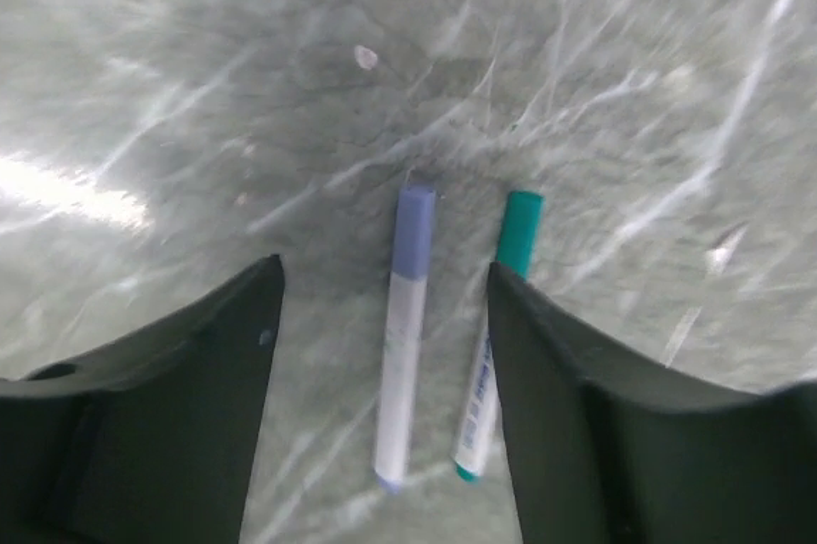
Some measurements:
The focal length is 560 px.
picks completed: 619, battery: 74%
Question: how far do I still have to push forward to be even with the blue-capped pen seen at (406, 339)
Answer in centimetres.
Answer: 1

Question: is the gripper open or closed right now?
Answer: The gripper is open, with a wide gap between its fingers.

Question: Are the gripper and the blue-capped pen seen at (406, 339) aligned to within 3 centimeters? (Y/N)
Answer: N

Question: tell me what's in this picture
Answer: Two capped pens with white barrels, one purplish-blue and one teal, lie on a grey marbled surface between two dark gripper fingers.

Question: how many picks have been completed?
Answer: 619 picks have been completed.

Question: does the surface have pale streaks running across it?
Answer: yes, it does

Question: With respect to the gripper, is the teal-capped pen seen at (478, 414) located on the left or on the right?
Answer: right

